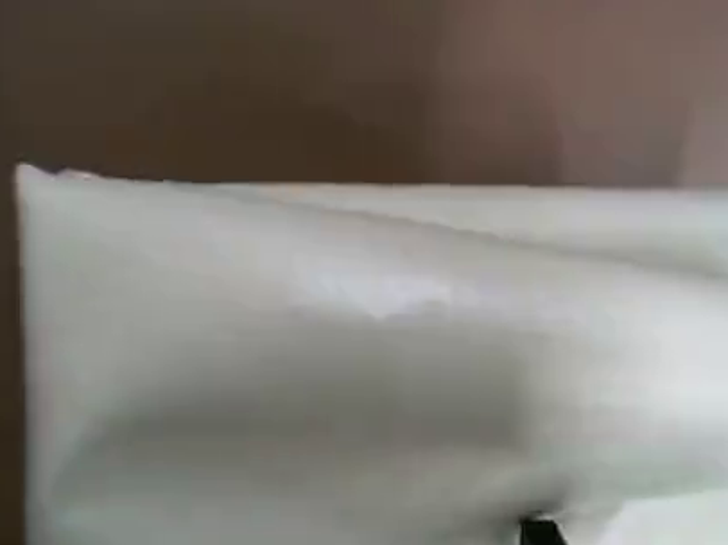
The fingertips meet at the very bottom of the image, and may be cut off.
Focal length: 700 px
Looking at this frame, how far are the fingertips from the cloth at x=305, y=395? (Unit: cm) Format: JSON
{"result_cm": 6.1}
